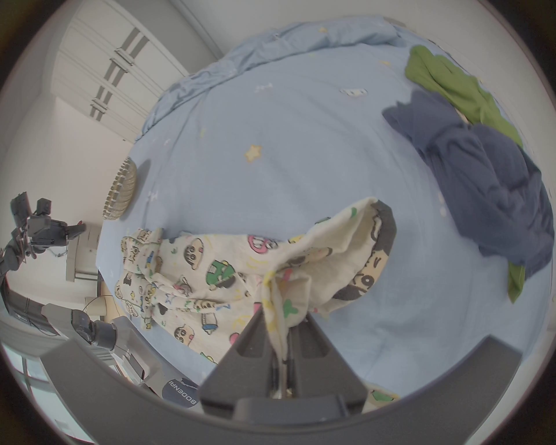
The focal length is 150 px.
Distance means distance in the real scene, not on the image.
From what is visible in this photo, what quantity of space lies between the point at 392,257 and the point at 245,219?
0.192 meters

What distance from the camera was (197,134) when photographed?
34.8cm

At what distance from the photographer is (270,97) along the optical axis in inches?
11.14

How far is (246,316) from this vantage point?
159 mm

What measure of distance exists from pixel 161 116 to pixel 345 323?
1.133 metres

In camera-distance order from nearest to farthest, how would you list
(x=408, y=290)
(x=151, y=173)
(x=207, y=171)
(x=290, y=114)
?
(x=408, y=290) < (x=290, y=114) < (x=207, y=171) < (x=151, y=173)

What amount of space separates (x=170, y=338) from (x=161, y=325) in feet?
0.106

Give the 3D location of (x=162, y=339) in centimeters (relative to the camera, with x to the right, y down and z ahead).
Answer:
(-23.8, 24.0, 21.1)

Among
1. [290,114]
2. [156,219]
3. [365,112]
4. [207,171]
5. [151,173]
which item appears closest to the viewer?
[365,112]

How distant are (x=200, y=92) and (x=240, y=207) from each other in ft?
2.209

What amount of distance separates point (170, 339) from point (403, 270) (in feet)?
1.270

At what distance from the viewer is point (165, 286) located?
0.640 feet

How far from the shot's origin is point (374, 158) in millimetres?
169

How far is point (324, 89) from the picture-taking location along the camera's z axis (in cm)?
23.5

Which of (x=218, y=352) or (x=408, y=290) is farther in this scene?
(x=218, y=352)

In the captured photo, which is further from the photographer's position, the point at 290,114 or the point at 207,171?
the point at 207,171

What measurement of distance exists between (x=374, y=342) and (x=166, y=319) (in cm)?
31.3

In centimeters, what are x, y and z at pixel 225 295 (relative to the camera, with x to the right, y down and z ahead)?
(-6.9, 9.5, 17.9)

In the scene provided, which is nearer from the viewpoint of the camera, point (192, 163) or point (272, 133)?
point (272, 133)

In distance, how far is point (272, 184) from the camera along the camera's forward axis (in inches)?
8.42

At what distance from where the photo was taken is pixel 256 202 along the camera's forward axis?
215mm

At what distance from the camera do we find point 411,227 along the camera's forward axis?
134mm

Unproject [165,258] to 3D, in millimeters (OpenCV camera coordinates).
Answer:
(-218, 69, 246)
